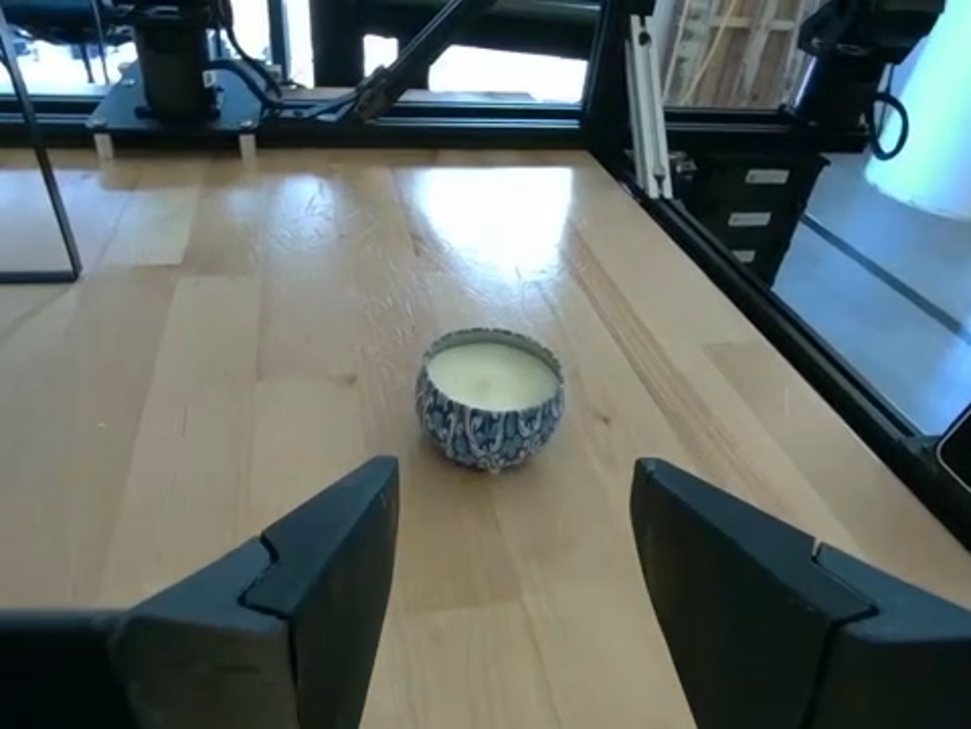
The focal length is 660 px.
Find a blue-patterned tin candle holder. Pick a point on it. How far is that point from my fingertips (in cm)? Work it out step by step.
Where the fingertips would meet: at (514, 486), depth: about 11.0 cm
Blue-patterned tin candle holder: at (490, 383), depth: about 27.2 cm
Ahead = object depth - fingertip depth = 27.2 - 11.0 = 16.2 cm
Right of the fingertips: about 0.5 cm
Down from the fingertips: about -1.4 cm
Straight-line distance = sqrt(ahead^2 + right^2 + down^2) = sqrt(16.2^2 + 0.5^2 + (-1.4)^2) = 16.3 cm
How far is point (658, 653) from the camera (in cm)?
21.5
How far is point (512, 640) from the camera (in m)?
0.215
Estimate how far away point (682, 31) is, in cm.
310.3
